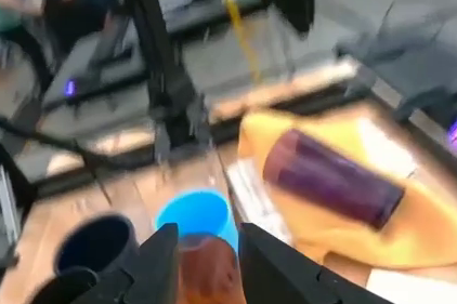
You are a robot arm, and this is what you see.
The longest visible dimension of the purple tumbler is 167 mm.
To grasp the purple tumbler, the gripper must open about 67 mm.
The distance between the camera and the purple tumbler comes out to 458 mm.
